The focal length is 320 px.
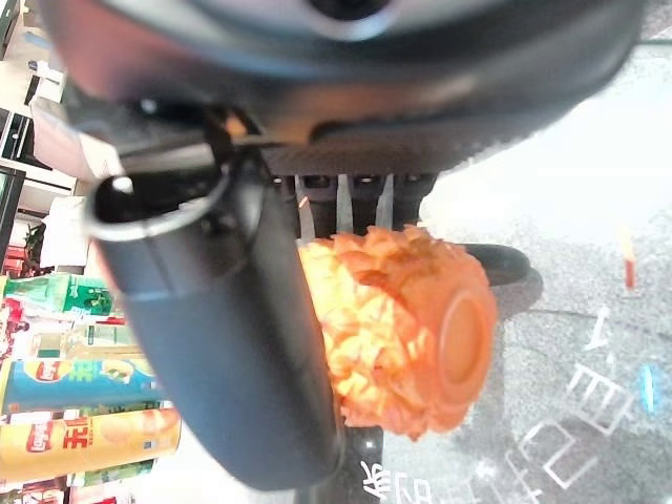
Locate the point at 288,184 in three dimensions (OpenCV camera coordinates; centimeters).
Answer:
(-1.9, -3.2, 13.1)

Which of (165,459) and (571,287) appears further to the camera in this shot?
(165,459)

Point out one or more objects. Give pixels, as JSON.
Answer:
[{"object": "pineapple", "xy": [403, 324]}]

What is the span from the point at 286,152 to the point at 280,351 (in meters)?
0.042

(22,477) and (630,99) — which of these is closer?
(630,99)

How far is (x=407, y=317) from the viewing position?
10.3 cm

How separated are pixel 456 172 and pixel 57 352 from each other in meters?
0.539

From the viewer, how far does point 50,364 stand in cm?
37.6

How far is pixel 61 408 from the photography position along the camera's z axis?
0.371 m

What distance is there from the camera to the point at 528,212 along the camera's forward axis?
0.174m

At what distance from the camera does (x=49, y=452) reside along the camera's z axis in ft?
1.092

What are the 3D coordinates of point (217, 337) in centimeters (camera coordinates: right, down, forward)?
(-2.1, 1.4, 5.8)

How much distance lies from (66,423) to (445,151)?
484 millimetres

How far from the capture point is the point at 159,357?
6.1cm

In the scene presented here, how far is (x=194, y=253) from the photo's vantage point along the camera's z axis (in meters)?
0.050

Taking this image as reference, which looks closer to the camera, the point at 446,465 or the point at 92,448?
the point at 446,465

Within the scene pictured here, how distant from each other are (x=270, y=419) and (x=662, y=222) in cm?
17.3

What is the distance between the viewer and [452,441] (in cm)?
18.6
